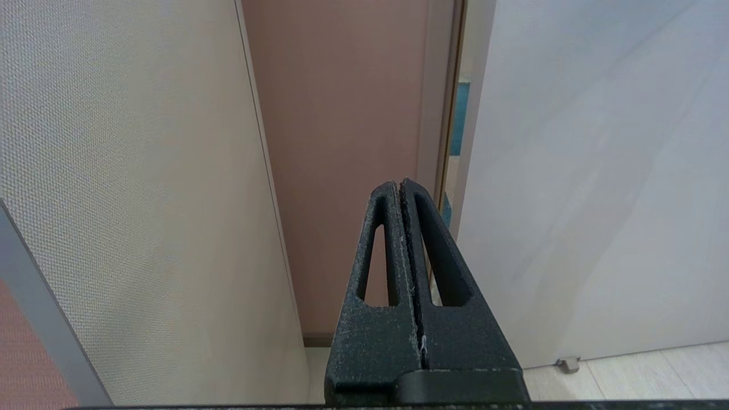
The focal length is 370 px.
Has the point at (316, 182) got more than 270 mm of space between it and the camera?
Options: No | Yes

Yes

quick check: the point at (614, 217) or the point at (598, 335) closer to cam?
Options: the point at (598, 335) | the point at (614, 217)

the point at (614, 217)

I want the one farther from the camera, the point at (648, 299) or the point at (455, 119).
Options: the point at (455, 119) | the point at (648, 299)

the point at (648, 299)

